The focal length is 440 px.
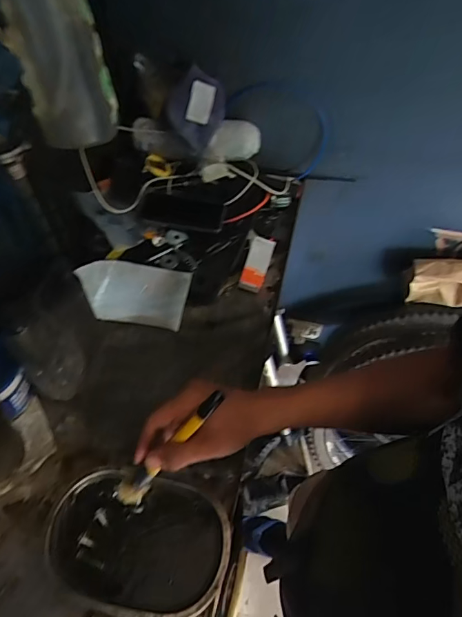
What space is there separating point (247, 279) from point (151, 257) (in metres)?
0.172

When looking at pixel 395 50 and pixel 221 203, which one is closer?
pixel 395 50

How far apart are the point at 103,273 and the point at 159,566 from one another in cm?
42.9

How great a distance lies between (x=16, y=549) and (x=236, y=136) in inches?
30.26

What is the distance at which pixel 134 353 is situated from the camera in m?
0.686

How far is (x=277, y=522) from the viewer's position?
1.312 meters

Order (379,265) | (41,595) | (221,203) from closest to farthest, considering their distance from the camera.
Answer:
(41,595), (221,203), (379,265)

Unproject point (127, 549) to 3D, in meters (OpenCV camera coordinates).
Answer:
(-0.127, 0.297, 0.536)

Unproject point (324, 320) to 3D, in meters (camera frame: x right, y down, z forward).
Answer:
(0.288, 0.037, 1.341)

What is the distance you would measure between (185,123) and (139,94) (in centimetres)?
12.7

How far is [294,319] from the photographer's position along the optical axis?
1.397 metres

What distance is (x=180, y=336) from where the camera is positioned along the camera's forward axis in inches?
27.50

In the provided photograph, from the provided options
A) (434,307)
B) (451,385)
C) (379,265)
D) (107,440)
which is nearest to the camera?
(451,385)

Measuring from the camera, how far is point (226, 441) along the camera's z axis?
1.448ft

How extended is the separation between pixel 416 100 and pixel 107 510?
828mm

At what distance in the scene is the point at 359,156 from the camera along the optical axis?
2.942ft

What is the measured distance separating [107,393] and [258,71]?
2.012 ft

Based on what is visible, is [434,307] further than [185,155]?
Yes

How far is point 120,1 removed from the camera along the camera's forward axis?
695 mm

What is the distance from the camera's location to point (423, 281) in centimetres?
99.3

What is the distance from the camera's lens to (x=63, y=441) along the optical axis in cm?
61.5

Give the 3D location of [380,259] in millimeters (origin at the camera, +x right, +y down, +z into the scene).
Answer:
(388, -126, 1126)

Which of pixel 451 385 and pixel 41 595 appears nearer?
pixel 451 385
